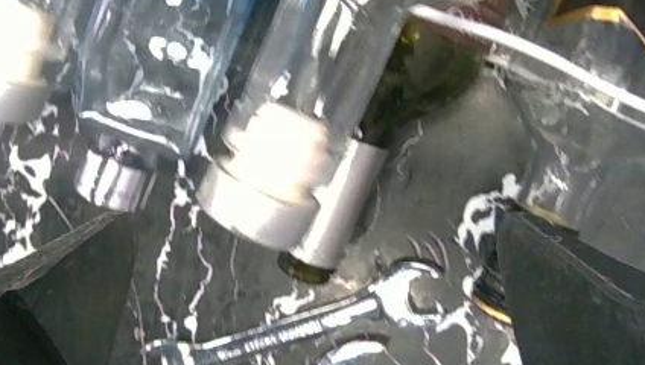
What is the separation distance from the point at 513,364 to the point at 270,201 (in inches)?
8.02

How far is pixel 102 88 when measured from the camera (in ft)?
0.91

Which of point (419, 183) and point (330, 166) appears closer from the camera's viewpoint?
point (330, 166)

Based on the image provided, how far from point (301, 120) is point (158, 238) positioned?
21.0 centimetres

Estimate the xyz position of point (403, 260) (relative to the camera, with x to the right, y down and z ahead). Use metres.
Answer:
(0.040, 0.039, 0.332)

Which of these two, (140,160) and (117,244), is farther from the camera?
(140,160)

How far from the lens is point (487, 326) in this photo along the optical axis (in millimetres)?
327

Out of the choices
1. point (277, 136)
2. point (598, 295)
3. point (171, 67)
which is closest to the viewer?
point (598, 295)

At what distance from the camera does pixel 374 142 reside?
0.904ft

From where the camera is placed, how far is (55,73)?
0.20 m

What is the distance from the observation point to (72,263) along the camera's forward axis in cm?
11.3

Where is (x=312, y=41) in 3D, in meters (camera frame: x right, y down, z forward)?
(-0.003, -0.038, 0.175)

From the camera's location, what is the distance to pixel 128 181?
0.986 feet

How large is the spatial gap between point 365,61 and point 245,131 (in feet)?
0.12

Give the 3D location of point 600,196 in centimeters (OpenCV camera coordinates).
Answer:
(13.0, 0.6, 30.8)

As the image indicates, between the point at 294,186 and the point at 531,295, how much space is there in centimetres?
7.1

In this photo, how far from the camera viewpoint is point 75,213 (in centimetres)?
37.1

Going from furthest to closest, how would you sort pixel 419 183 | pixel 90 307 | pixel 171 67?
pixel 419 183 > pixel 171 67 > pixel 90 307

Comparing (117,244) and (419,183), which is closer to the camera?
(117,244)

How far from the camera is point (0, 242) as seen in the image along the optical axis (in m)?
0.39

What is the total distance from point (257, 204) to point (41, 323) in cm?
7.8

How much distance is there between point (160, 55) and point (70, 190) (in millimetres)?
133

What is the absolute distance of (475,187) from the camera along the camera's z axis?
321mm
